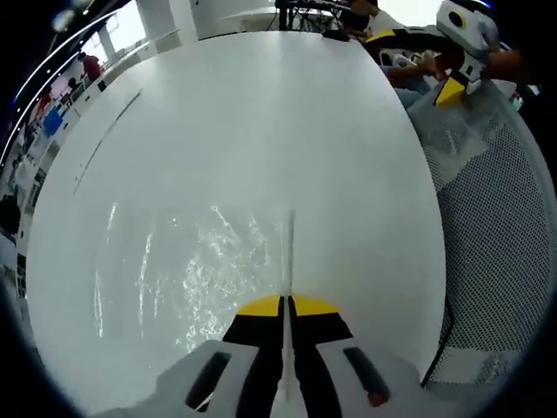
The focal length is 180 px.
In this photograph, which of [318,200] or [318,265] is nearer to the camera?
[318,265]

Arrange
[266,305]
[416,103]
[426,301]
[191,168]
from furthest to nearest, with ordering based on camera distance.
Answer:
[416,103], [191,168], [426,301], [266,305]

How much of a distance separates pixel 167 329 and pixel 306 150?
0.722 ft

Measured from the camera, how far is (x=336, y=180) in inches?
6.59

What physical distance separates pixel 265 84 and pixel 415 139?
241 mm

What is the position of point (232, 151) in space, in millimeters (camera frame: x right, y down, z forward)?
(-54, -62, 184)

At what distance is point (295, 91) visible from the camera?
0.231 metres

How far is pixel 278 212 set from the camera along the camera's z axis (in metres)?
0.155

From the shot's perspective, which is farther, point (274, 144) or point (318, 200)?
point (274, 144)

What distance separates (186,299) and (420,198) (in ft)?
0.815

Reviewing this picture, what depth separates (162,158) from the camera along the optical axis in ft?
0.605

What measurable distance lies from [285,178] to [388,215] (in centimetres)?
10.3

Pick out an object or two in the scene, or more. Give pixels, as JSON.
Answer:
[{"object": "clear plastic zip bag", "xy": [204, 270]}]

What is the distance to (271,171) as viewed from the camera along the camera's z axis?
0.564ft

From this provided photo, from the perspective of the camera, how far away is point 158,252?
0.140 meters

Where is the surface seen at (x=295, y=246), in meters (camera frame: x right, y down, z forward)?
(0.010, 0.029, 0.143)

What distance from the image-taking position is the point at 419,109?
20.5 cm

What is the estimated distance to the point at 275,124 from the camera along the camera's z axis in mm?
199
